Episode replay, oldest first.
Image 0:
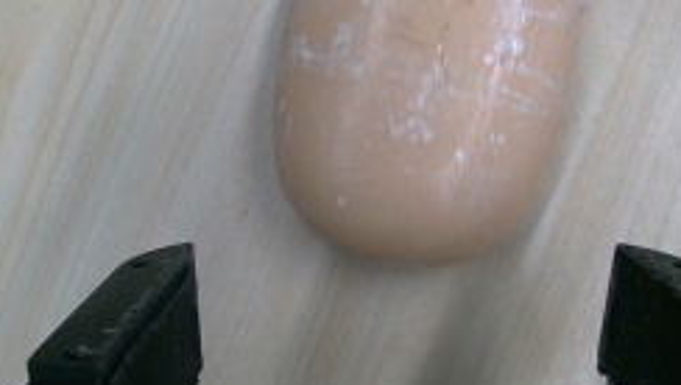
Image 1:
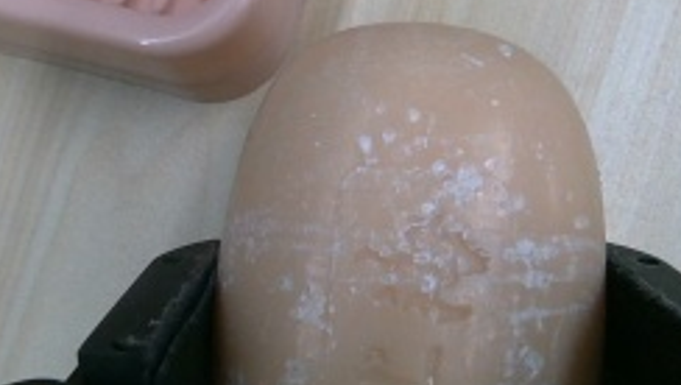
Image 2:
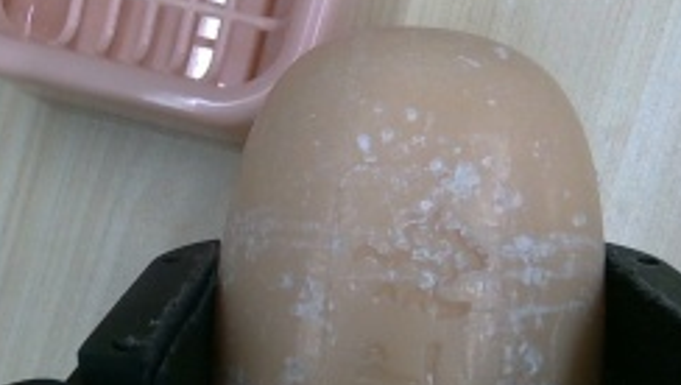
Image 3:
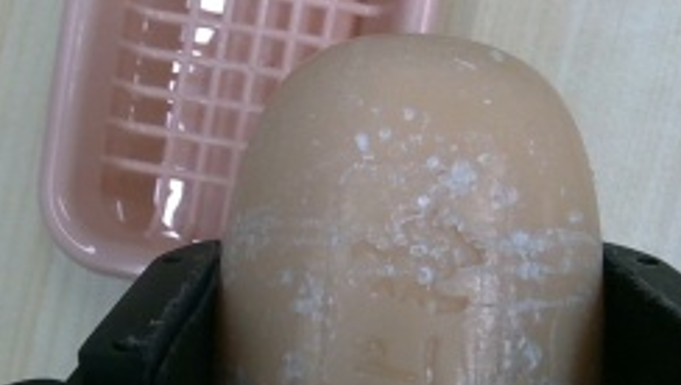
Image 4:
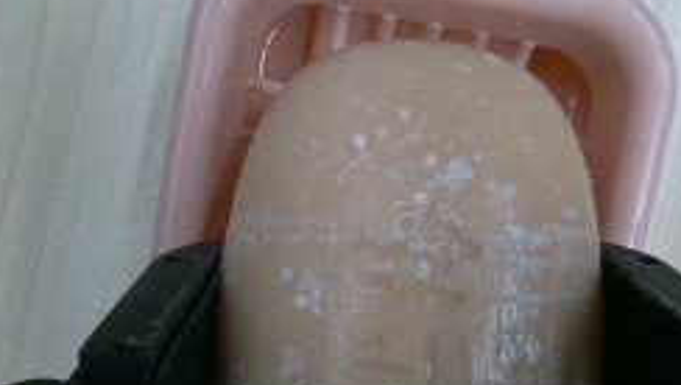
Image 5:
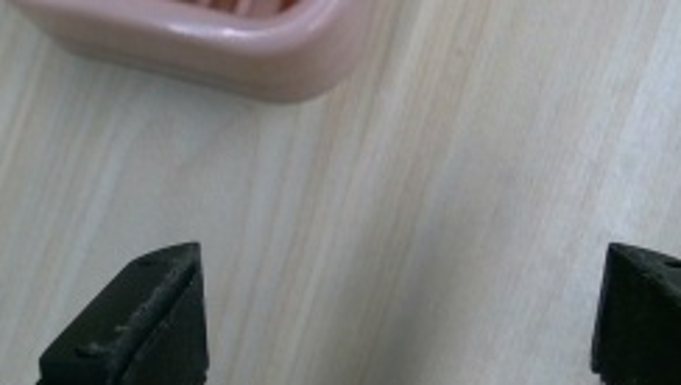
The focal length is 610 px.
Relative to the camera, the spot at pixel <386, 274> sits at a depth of 0.15 m.
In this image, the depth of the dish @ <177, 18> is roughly 0.12 m.
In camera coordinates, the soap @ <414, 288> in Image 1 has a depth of 0.07 m.
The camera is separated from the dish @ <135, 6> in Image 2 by 0.14 m.
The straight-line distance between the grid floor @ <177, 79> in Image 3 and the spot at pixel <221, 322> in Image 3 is 0.10 m.
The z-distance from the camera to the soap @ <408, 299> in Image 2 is 0.07 m.
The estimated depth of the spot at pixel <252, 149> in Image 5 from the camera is 0.15 m.
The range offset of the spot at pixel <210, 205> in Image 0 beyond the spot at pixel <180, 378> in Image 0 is 0.06 m.
